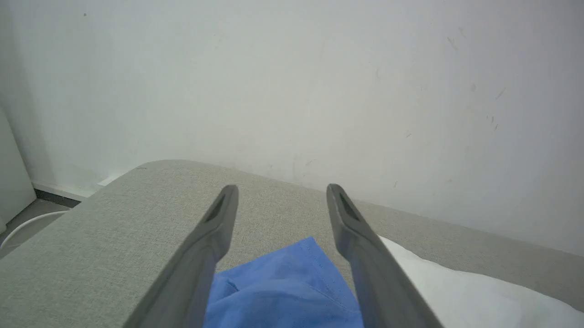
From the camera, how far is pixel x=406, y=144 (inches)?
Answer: Approximately 20.7 in.
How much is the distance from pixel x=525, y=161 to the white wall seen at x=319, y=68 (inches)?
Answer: Approximately 21.5 in.
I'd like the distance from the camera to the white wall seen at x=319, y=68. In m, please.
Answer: Approximately 0.472 m.
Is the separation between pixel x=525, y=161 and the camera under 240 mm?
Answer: Nope.
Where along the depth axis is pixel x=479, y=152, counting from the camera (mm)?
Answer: Approximately 518 mm.
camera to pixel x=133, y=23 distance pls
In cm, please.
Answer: Approximately 46.2 cm.
